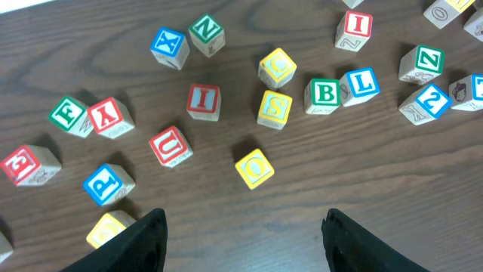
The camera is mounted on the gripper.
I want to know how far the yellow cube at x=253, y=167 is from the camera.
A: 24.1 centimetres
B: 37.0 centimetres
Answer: A
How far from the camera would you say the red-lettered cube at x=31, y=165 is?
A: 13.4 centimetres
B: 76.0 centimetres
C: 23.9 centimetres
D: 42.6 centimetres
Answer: C
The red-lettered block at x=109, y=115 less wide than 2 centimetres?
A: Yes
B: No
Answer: B
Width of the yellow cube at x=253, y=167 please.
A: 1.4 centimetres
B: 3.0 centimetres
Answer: B
